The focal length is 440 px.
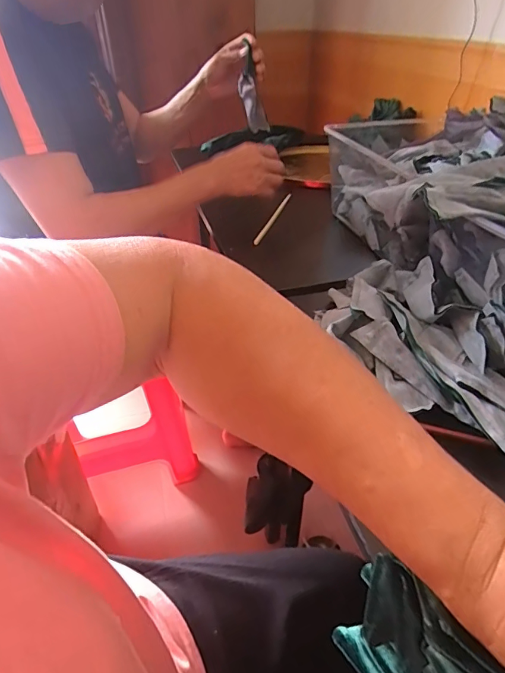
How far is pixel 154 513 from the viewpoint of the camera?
3.968 feet

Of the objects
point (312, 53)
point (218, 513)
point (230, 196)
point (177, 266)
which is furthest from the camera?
point (312, 53)

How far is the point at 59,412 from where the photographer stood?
21.9cm

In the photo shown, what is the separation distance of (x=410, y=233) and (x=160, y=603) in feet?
1.74

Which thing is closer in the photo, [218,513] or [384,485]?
[384,485]

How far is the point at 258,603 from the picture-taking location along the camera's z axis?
0.45 meters

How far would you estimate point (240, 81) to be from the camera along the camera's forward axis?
0.80 m

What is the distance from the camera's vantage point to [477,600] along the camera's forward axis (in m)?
0.18

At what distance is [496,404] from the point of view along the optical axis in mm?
378

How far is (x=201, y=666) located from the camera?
405 mm

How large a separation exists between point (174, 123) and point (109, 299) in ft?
2.78

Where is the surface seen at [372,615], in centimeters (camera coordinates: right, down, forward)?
(6.4, 15.0, 23.6)

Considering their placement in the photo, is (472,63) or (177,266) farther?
(472,63)

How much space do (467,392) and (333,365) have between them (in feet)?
0.74

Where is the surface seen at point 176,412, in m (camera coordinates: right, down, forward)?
(-0.194, 0.195, 1.127)

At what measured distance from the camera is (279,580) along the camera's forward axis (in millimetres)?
493

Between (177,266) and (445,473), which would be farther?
(177,266)

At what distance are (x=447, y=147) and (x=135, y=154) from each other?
657 mm

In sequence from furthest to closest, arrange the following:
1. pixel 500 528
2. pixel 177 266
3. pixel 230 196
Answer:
pixel 230 196 → pixel 177 266 → pixel 500 528

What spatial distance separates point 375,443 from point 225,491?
111.5 centimetres

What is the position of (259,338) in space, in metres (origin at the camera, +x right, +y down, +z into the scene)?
(0.004, 0.001, 0.233)

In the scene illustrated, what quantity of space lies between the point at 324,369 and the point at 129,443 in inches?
39.60

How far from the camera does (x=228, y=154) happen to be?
744mm
